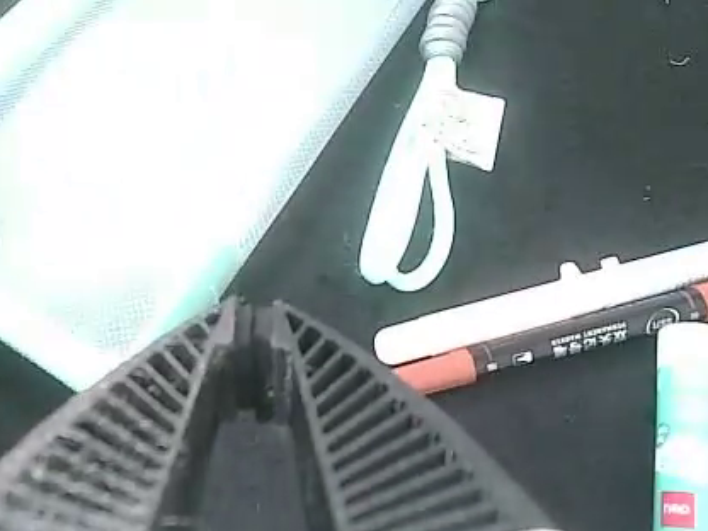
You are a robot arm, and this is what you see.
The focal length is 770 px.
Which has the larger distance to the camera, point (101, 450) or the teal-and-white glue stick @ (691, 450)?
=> teal-and-white glue stick @ (691, 450)
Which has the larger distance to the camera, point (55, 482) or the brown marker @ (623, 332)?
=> brown marker @ (623, 332)
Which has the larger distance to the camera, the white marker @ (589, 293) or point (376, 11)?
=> point (376, 11)
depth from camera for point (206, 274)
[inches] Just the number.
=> 9.3
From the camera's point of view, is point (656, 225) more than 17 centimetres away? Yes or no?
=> Yes
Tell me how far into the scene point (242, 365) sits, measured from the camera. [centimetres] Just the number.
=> 12.5
